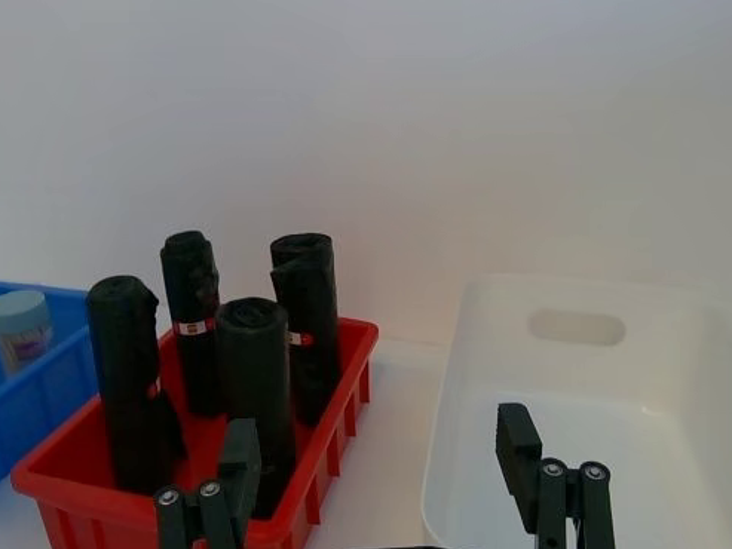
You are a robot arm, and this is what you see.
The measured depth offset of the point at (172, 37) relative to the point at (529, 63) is 8 cm.
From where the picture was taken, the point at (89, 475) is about 41 cm away.
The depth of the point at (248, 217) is 62 cm.
